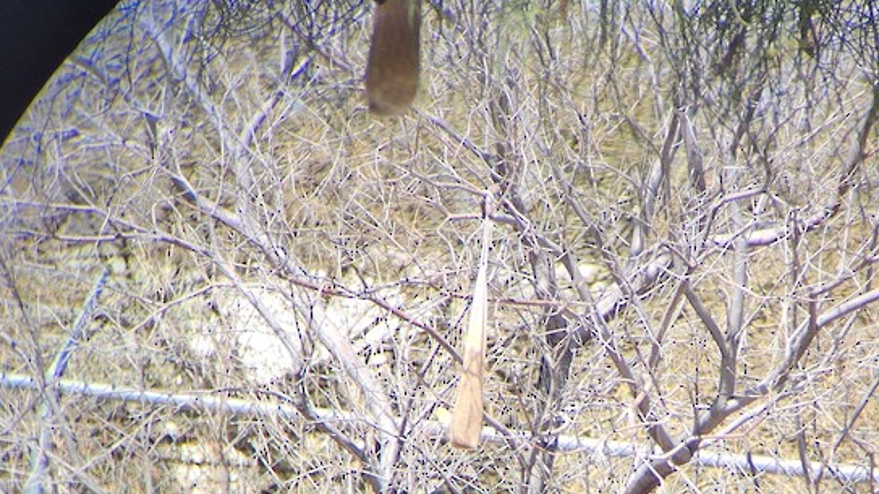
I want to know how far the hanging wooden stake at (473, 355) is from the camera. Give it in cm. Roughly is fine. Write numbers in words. Two hundred sixteen centimetres.
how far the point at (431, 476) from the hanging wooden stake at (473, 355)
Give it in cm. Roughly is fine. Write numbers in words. Nineteen centimetres.
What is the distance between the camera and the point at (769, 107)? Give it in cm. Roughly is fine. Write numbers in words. Two hundred twelve centimetres.
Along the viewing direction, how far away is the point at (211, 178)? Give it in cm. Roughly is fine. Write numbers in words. Two hundred twelve centimetres.
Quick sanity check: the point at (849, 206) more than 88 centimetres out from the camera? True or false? True.
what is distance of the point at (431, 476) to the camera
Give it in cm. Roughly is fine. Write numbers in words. Two hundred seventeen centimetres.
